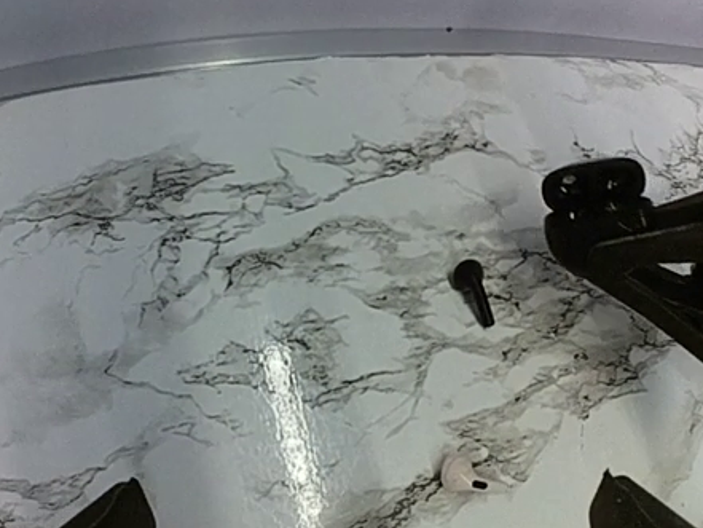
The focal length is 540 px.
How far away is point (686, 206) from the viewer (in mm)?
204

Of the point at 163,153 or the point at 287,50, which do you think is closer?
the point at 163,153

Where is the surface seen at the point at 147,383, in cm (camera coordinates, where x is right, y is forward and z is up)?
(-8.4, 20.9, -5.0)

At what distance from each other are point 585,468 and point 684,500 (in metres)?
0.071

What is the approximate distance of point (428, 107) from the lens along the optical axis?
0.955 ft

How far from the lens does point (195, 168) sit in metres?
0.249

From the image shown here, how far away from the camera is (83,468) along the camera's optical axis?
0.190 meters

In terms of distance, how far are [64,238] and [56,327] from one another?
1.65 inches

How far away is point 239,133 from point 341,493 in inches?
6.92

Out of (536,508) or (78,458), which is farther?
(536,508)

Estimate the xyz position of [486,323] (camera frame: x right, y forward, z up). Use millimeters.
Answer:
(63, 244, -28)

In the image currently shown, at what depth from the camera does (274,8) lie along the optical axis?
291 mm

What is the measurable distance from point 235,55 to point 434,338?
7.50 inches

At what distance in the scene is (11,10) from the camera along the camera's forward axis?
229mm

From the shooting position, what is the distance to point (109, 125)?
248 millimetres

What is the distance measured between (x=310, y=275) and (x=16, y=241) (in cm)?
14.0

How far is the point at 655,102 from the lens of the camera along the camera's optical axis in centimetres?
34.2

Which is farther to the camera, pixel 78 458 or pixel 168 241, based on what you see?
pixel 168 241

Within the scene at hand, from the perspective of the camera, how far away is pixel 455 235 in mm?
263

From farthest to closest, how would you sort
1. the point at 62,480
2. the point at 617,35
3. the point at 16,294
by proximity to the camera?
the point at 617,35 > the point at 16,294 > the point at 62,480

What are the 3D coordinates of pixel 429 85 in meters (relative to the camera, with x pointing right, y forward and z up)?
(0.045, 0.298, 0.103)

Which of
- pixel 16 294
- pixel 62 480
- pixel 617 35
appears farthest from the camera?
pixel 617 35

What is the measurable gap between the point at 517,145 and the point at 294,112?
128 mm
